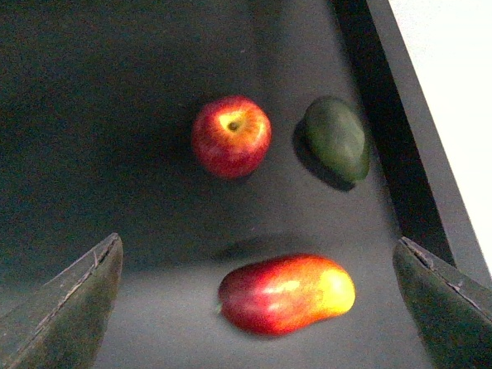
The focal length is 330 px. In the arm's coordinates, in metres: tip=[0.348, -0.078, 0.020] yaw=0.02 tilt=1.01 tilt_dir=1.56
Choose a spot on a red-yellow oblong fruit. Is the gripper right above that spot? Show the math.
Red-yellow oblong fruit: pixel (287, 293)
Spot straight below the gripper: (225, 311)
Gap right in the image: about 0.050 m
Gap up in the image: about 0.013 m
Image right, in the arm's axes = (cos(yaw), sin(yaw)) = (cos(0.02), sin(0.02)) = (1.000, 0.020)
Image up, in the arm's axes = (-sin(yaw), cos(yaw)) = (-0.020, 1.000)
Move = gap right * image right + gap up * image up = 0.050 * (1.000, 0.020) + 0.013 * (-0.020, 1.000) = (0.050, 0.014) m
New position = tip + move = (0.348, -0.078) + (0.050, 0.014) = (0.398, -0.064) m
Distance to move = sqrt(0.050^2 + 0.014^2) = 0.052 m
Lined up (within 0.02 m)? 0.052 >= 0.02, so no
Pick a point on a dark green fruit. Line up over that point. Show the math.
Dark green fruit: pixel (337, 139)
Spot straight below the gripper: (225, 311)
Gap right in the image: about 0.108 m
Gap up in the image: about 0.161 m
Image right, in the arm's axes = (cos(yaw), sin(yaw)) = (cos(0.02), sin(0.02)) = (1.000, 0.020)
Image up, in the arm's axes = (-sin(yaw), cos(yaw)) = (-0.020, 1.000)
Move = gap right * image right + gap up * image up = 0.108 * (1.000, 0.020) + 0.161 * (-0.020, 1.000) = (0.105, 0.163) m
New position = tip + move = (0.348, -0.078) + (0.105, 0.163) = (0.453, 0.085) m
Distance to move = sqrt(0.105^2 + 0.163^2) = 0.194 m
Lined up before the move (within 0.02 m)? 0.194 >= 0.02, so no
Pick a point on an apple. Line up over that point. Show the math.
Apple: pixel (230, 135)
Spot straight below the gripper: (225, 311)
Gap right in the image: about -0.001 m
Gap up in the image: about 0.149 m
Image right, in the arm's axes = (cos(yaw), sin(yaw)) = (cos(0.02), sin(0.02)) = (1.000, 0.020)
Image up, in the arm's axes = (-sin(yaw), cos(yaw)) = (-0.020, 1.000)
Move = gap right * image right + gap up * image up = -0.001 * (1.000, 0.020) + 0.149 * (-0.020, 1.000) = (-0.004, 0.149) m
New position = tip + move = (0.348, -0.078) + (-0.004, 0.149) = (0.344, 0.071) m
Distance to move = sqrt((-0.004)^2 + 0.149^2) = 0.149 m
Lined up before the move (within 0.02 m)? 0.149 >= 0.02, so no
